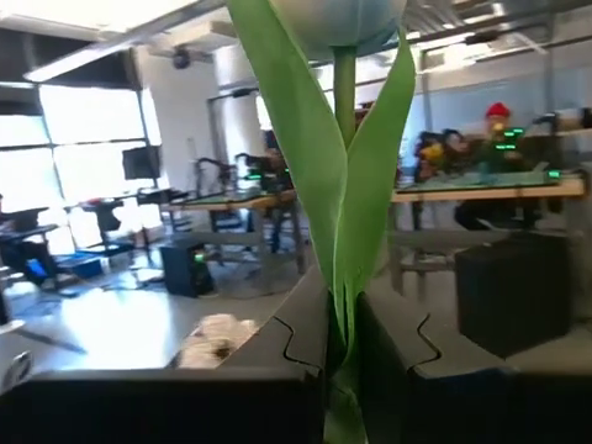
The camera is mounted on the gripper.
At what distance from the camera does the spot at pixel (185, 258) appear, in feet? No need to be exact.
12
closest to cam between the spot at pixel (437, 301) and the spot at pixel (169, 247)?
spot at pixel (437, 301)
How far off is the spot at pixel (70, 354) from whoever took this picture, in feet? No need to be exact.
9
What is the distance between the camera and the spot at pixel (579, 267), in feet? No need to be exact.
8
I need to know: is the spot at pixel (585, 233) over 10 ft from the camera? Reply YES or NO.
NO
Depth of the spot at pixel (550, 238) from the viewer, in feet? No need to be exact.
7
